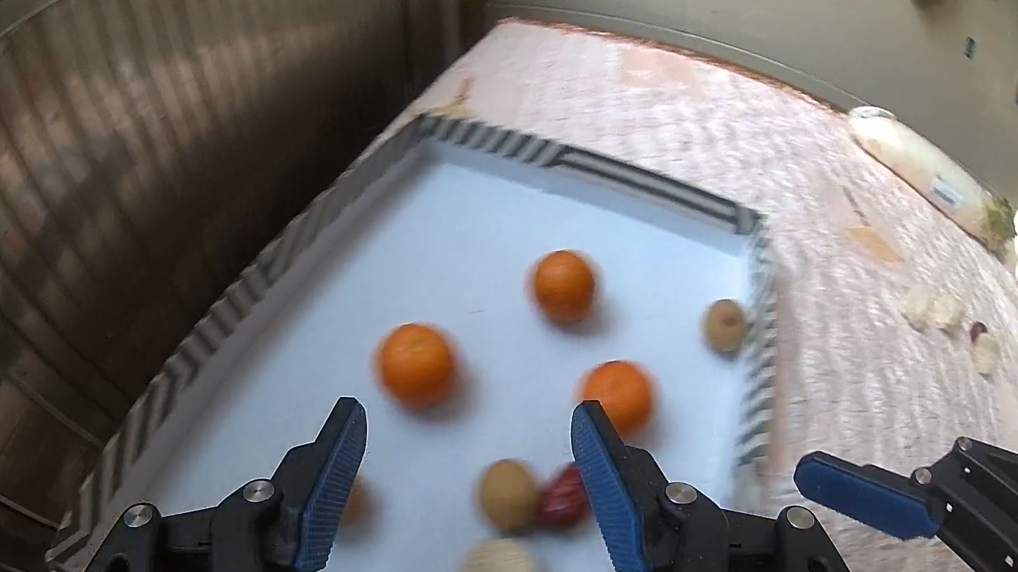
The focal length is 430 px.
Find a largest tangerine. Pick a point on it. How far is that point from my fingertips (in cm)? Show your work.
Where the fingertips would meet: pixel (465, 419), depth ≈ 13.1 cm
Largest tangerine: pixel (415, 362), depth ≈ 15.7 cm
Forward = object depth - fingertip depth = 15.7 - 13.1 = 2.6 cm
Right of the fingertips ≈ -1.8 cm
Down from the fingertips ≈ -1.4 cm
Total distance = √(forward² + right² + down²) = √(2.6² + (-1.8)² + (-1.4)²) = 3.5 cm
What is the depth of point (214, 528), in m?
0.061
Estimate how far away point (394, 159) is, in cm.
25.0
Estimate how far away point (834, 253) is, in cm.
23.1
